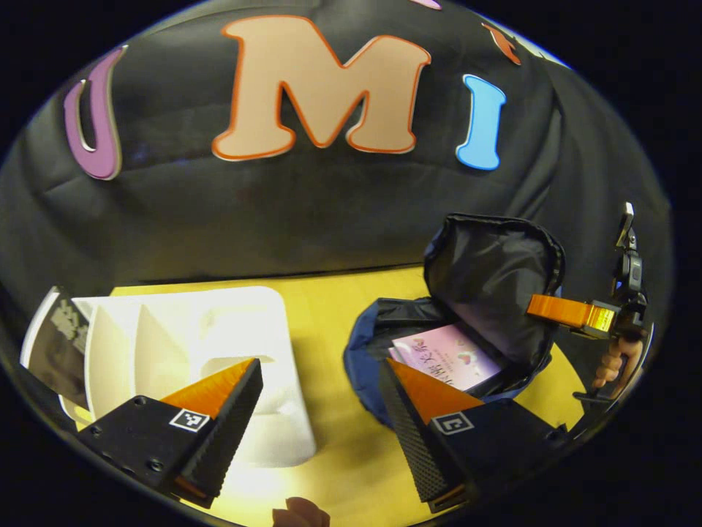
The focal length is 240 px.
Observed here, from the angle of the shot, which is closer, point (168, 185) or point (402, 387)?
point (402, 387)

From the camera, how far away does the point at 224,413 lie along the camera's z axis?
69mm

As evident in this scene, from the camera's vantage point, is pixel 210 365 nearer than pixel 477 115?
Yes

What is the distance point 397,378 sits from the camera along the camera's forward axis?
117 mm

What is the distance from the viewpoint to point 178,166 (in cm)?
25.0

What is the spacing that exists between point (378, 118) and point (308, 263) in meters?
0.347

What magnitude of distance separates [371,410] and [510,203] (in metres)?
0.747

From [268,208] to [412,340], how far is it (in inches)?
14.01

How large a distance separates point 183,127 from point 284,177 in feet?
0.620

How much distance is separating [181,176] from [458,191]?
56.4 centimetres

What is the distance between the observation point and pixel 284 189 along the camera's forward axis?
13.74 inches

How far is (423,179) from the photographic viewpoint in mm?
437

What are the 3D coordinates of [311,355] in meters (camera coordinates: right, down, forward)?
(-0.065, 0.183, 0.376)

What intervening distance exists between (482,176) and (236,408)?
0.656 metres

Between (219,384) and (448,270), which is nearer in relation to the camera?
(219,384)

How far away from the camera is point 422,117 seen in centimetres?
34.3

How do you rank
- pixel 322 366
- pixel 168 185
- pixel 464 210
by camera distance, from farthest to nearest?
pixel 464 210
pixel 322 366
pixel 168 185

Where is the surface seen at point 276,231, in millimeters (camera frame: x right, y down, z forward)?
(-134, -66, 402)

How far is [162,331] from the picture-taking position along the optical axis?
0.228m

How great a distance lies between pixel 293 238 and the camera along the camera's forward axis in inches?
16.77

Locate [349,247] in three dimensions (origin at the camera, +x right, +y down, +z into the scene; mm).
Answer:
(-3, -40, 495)

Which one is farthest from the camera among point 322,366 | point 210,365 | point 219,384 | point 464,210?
point 464,210

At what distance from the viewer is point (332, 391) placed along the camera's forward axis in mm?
329
